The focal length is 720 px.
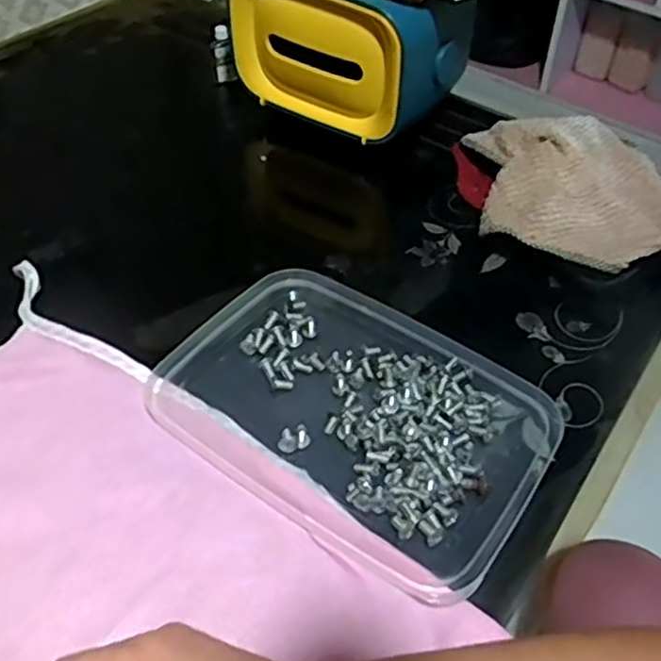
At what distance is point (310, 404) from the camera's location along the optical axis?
18.46 inches

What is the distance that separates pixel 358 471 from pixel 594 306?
244 mm

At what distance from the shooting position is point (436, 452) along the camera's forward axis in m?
0.439

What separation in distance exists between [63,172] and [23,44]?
0.890 ft

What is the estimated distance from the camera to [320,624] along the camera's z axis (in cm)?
38.3

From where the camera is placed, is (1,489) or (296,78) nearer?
(1,489)

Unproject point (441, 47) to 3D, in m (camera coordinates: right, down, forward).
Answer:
(0.100, -0.255, 0.626)

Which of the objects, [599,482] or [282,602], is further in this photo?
[599,482]

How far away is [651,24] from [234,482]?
1.862 m

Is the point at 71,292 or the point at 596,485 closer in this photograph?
the point at 596,485

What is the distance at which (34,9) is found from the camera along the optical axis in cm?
133.6

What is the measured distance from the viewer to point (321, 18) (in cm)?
60.5

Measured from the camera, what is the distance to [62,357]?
49.6cm

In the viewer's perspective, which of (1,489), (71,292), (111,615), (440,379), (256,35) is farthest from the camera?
(256,35)

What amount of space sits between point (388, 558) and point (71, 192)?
1.376 feet

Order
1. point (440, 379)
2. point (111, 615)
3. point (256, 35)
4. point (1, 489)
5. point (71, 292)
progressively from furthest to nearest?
point (256, 35)
point (71, 292)
point (440, 379)
point (1, 489)
point (111, 615)

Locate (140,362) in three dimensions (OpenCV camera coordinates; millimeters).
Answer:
(-125, 21, 491)

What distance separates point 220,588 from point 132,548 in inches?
2.13

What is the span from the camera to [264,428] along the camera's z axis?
456 mm

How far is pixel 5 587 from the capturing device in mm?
389

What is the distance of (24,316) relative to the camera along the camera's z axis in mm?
507

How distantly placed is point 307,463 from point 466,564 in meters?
0.109

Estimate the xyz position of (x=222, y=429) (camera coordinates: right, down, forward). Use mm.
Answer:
(-66, 61, 455)
